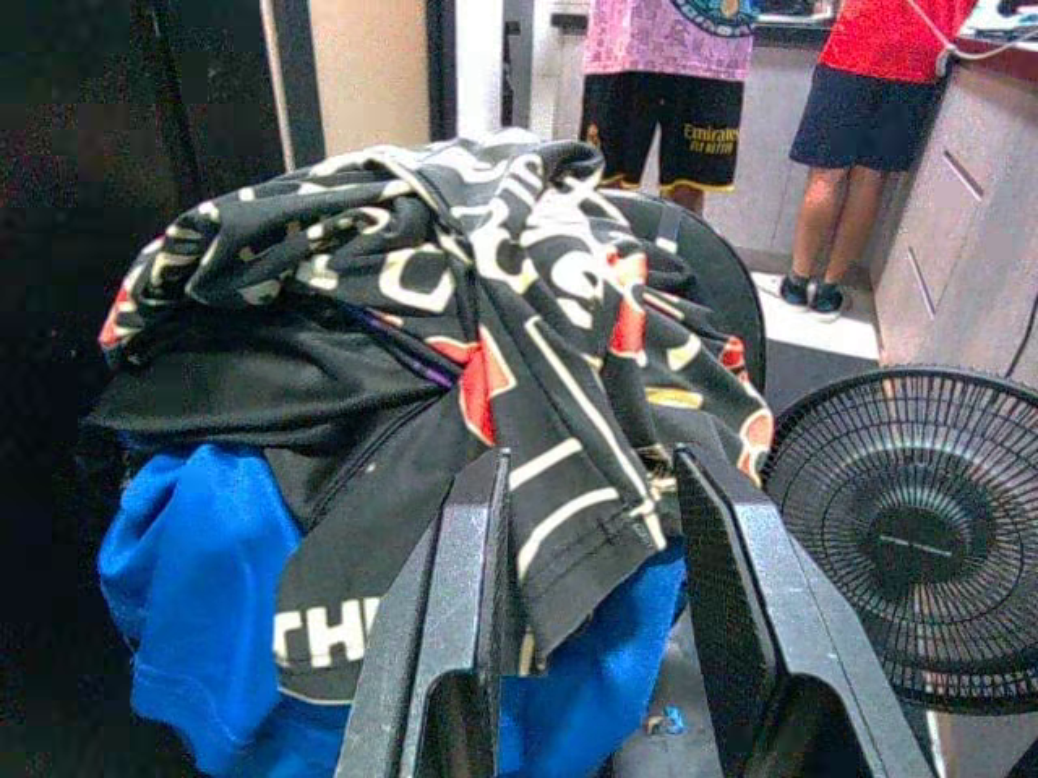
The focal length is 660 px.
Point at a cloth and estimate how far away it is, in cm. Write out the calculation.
Location: (701, 39)
Endpoints: (587, 33), (751, 41)
Span in the image = √((751 - 587)² + (41 - 33)²) = 164 px
Actual span ≈ 32.1 cm
Depth = focal length × actual span / span in the image = 660 × 32.1 / 164 = 129.2 cm
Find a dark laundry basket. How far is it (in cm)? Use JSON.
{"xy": [902, 469], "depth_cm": 62.1}
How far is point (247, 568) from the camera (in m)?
0.24
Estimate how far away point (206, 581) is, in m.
0.24
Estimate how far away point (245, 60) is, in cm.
51.2
